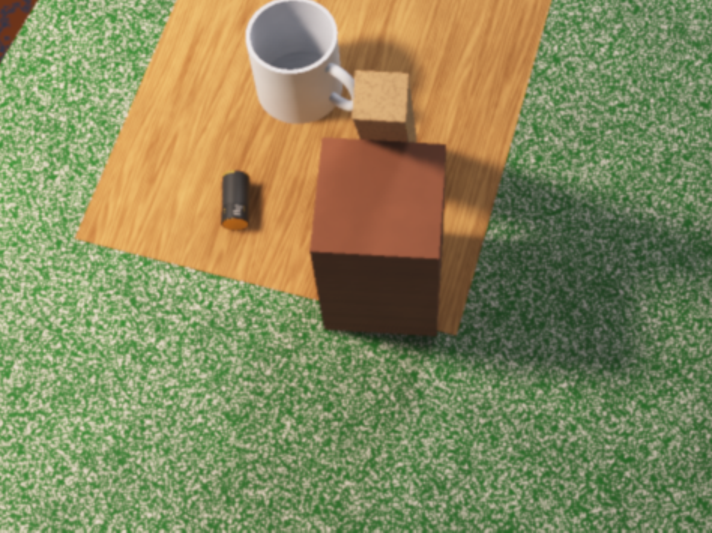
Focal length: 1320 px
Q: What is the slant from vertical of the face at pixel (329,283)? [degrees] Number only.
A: 0
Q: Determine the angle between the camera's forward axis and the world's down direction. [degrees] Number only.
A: 25
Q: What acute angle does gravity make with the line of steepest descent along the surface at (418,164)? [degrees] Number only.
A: 90
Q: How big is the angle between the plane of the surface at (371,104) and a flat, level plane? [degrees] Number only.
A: 19
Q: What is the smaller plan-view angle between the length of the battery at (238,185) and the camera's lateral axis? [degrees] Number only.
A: 89
